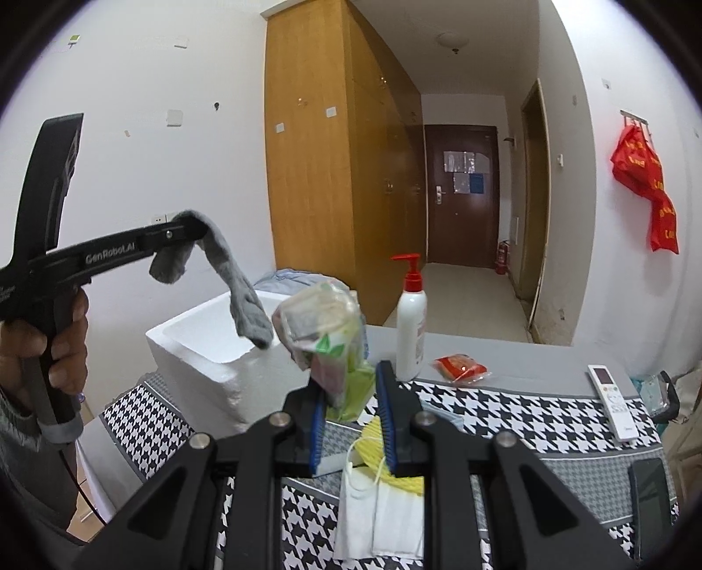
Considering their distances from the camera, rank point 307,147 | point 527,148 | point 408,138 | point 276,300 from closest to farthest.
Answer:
point 276,300 < point 307,147 < point 527,148 < point 408,138

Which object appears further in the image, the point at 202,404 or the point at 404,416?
the point at 202,404

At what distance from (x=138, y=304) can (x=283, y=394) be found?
109.4 cm

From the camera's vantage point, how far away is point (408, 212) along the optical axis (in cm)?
261.0

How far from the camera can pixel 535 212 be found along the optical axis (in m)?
2.073

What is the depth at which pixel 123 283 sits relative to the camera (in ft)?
2.723

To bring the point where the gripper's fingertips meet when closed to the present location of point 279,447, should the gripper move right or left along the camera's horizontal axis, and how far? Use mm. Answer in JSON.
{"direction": "left", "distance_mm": 22}

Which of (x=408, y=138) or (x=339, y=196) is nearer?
(x=339, y=196)

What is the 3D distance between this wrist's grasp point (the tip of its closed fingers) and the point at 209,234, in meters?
0.144

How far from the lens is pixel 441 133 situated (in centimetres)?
307.6

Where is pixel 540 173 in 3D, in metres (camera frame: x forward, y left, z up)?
(1.890, -1.803, 1.189)

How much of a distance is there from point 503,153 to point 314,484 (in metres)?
3.957

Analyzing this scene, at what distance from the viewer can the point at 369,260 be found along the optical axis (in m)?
1.729

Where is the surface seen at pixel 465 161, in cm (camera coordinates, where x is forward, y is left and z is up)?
(309.4, -155.7, 187.6)

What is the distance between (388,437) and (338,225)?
1488 mm

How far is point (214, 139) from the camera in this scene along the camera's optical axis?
1120 millimetres

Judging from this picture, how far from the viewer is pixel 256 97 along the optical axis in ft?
4.204

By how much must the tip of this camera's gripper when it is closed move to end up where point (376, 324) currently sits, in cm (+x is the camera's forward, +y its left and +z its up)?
(189.8, -19.1, -15.9)

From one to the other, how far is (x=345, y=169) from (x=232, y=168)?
0.640m

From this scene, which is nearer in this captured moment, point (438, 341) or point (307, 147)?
point (438, 341)

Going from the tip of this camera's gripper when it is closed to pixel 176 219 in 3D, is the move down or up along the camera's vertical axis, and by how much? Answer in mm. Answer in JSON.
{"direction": "up", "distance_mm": 97}

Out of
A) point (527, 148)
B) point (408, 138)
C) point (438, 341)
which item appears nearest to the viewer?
point (438, 341)

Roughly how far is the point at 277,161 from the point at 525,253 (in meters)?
2.379

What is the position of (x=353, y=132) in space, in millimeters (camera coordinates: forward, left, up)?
(1307, -14, 935)

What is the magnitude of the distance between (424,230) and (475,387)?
3415 millimetres

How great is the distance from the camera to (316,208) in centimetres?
150.4

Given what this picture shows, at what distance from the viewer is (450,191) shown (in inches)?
131.88
